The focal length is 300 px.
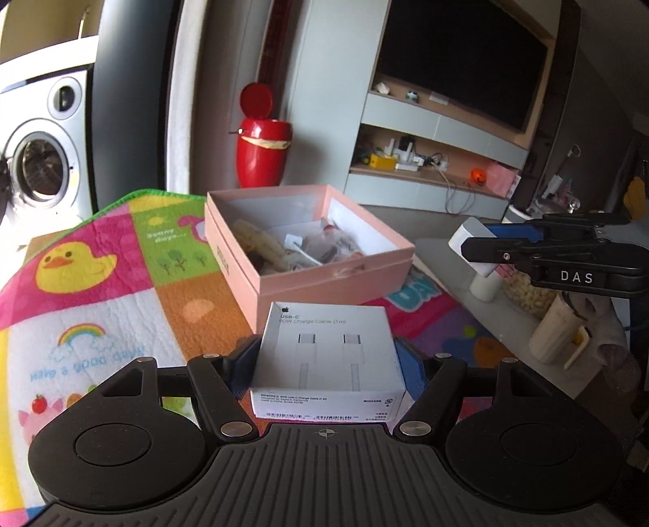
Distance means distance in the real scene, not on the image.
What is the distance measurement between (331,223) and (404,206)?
182.2cm

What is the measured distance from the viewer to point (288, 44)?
1.409m

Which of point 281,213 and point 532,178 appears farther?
point 532,178

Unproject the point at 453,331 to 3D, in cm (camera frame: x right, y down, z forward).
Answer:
(15.4, 7.8, 33.6)

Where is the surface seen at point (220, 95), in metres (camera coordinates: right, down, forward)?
(-0.492, -0.807, 1.202)

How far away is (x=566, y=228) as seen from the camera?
0.197m

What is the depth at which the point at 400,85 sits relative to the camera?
66.98 inches

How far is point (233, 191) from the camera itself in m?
0.391

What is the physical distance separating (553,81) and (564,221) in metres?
3.103

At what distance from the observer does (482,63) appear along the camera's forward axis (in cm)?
166.6

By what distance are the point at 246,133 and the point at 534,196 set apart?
9.729 feet

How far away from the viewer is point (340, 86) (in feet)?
4.953

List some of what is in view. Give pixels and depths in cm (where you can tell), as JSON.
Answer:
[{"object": "play mat", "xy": [101, 292], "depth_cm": 27.4}, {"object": "white cable box", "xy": [328, 345]}]

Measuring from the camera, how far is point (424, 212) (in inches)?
87.68

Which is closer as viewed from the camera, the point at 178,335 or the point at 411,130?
the point at 178,335

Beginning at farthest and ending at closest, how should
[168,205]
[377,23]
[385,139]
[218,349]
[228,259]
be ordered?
[385,139] → [377,23] → [168,205] → [228,259] → [218,349]

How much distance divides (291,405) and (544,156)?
341.6 centimetres

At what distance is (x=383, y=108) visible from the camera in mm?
1679
